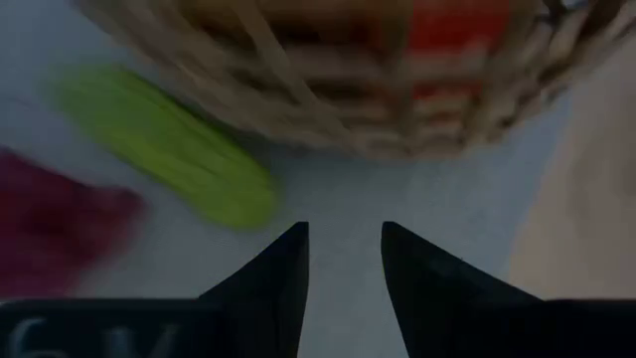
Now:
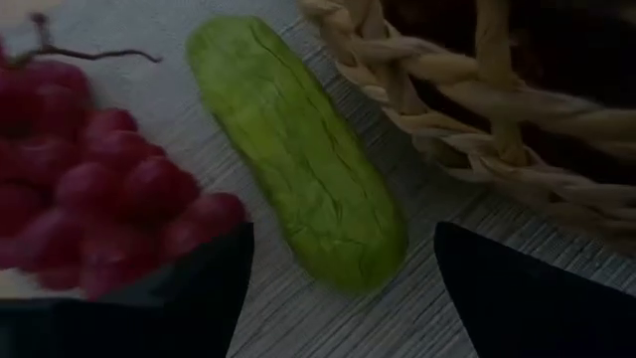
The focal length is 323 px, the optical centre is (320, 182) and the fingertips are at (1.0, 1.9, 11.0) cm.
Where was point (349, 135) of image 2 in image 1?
[212, 130]
